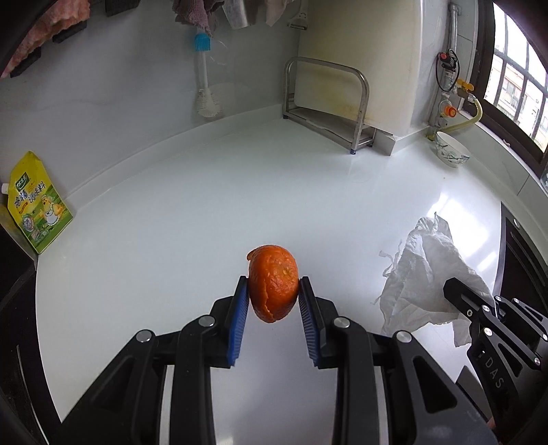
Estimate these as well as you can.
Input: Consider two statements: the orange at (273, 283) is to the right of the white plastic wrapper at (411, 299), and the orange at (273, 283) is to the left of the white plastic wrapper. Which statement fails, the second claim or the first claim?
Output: the first claim
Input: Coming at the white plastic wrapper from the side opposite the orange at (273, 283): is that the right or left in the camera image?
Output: right
